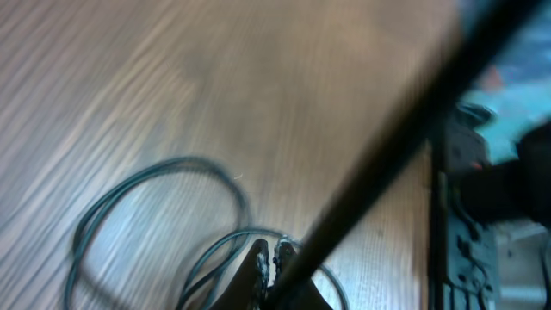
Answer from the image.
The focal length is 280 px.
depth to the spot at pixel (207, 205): 24.2 cm
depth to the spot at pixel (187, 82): 27.7 cm
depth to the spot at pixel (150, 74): 26.6 cm
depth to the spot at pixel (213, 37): 30.7 cm
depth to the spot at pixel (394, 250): 29.3 cm
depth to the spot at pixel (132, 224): 21.7 cm
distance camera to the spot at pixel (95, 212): 21.2 cm
